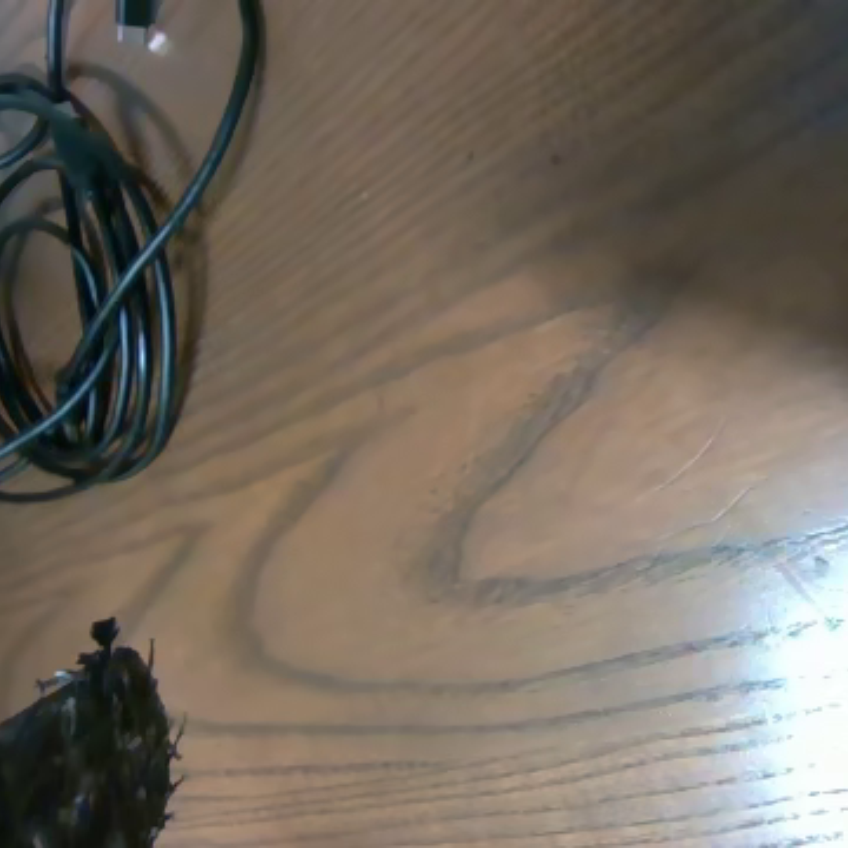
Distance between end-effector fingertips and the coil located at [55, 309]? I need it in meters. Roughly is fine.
0.29
